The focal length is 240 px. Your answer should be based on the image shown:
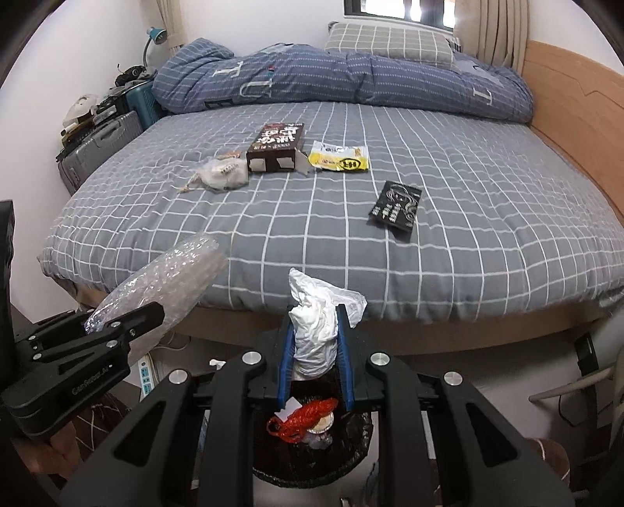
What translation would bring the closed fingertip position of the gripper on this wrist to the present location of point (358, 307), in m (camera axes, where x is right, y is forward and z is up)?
(0.021, 0.001, 0.007)

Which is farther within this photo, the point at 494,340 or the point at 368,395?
the point at 494,340

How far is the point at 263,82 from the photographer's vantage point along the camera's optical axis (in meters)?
0.777

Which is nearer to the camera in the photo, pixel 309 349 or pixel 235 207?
pixel 309 349

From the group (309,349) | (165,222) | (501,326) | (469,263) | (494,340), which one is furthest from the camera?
(494,340)

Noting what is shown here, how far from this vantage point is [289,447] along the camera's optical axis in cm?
45.1

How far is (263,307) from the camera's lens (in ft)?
0.946

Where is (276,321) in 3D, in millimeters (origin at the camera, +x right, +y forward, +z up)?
(-63, 356, -104)

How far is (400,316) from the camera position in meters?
0.280

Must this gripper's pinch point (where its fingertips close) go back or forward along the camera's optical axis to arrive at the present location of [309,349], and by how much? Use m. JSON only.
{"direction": "back", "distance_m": 0.027}

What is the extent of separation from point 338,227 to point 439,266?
13.6cm

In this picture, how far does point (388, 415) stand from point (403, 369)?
0.068 ft

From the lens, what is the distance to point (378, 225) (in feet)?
0.970

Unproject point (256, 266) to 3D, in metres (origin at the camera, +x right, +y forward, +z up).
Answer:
(-0.073, 0.281, -0.015)

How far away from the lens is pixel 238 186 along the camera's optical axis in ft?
1.282

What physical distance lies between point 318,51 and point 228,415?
3.572ft

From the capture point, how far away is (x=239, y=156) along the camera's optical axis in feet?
1.520

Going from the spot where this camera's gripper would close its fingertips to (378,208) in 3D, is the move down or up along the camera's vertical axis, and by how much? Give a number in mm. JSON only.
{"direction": "up", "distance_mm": 97}

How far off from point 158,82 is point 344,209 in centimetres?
120.8

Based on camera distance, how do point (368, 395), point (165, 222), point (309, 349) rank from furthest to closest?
point (165, 222) > point (309, 349) > point (368, 395)

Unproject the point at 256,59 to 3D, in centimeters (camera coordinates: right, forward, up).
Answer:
(-25.6, 74.0, 81.9)

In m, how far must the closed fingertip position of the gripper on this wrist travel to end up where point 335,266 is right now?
0.146

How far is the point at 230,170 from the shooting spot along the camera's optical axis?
0.378 m

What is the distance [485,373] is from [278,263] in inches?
31.07

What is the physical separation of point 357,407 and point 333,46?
1.236 metres

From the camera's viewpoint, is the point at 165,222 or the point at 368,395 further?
the point at 165,222

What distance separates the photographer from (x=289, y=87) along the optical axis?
30.70 inches
